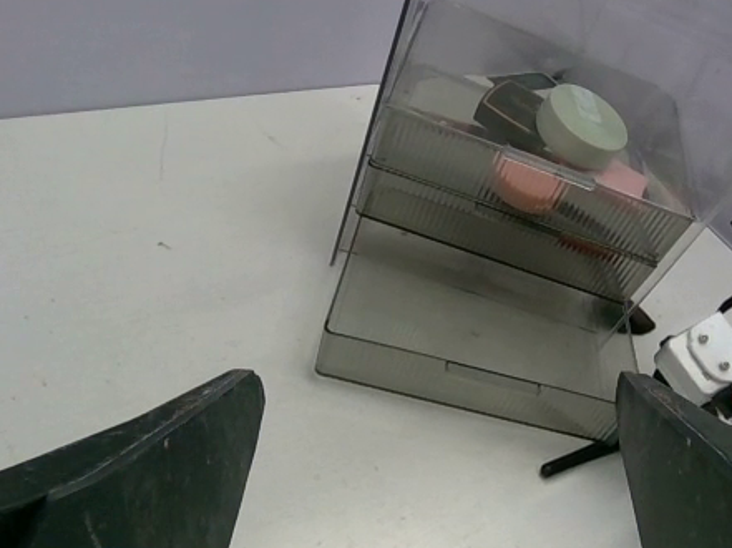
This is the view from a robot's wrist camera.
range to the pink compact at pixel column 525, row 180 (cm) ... 47.0
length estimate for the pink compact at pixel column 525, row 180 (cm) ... 4.8
